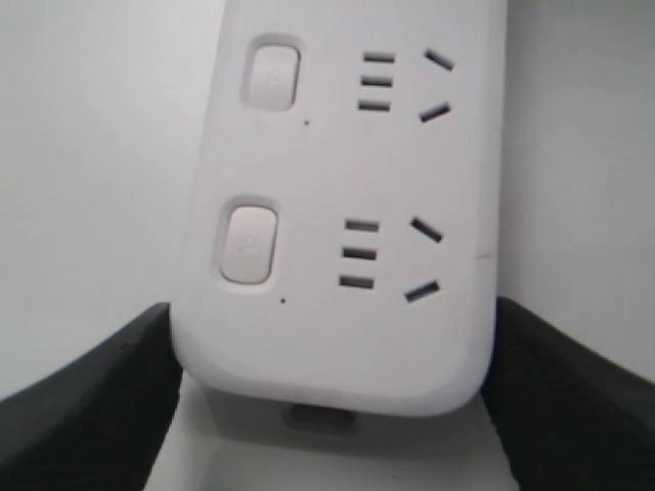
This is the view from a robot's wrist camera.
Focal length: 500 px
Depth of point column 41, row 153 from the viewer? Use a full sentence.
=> From where the picture was taken, point column 41, row 153 is about 155mm away.
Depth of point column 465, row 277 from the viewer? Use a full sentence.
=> From where the picture was taken, point column 465, row 277 is about 108mm away.
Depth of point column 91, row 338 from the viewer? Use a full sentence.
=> From where the picture was taken, point column 91, row 338 is about 140mm away.
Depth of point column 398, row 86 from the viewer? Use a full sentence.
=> From where the picture was taken, point column 398, row 86 is about 119mm away.
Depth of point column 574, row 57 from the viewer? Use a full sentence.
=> From where the picture was taken, point column 574, row 57 is about 153mm away.
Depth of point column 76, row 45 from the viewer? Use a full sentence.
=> From where the picture was taken, point column 76, row 45 is about 163mm away.
